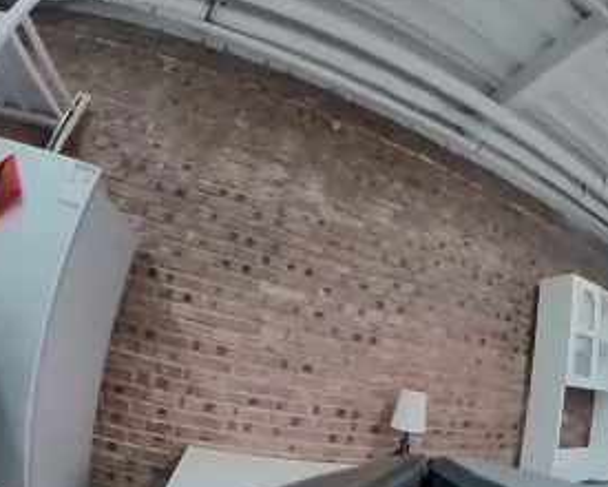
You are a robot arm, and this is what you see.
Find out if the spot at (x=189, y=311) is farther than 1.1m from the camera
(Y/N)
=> Y
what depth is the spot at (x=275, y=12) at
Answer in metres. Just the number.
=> 1.43
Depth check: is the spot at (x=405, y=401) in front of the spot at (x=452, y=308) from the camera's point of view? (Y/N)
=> Y
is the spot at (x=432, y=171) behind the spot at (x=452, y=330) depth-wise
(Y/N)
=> Y
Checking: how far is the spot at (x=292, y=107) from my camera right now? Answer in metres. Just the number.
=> 1.75
